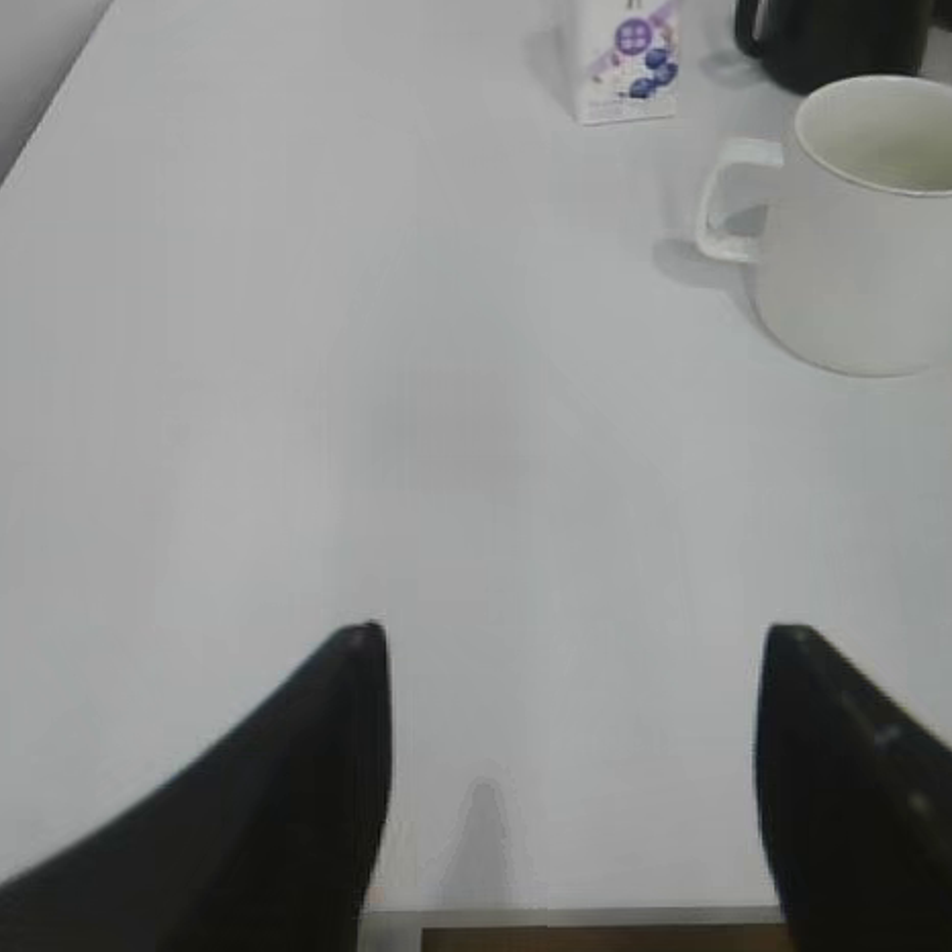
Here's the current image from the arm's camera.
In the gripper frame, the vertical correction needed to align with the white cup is 0.023 metres up.
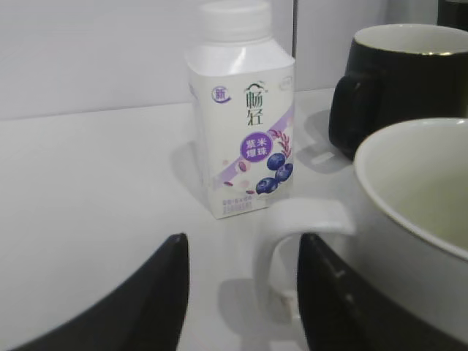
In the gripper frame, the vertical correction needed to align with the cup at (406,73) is 0.044 metres up.
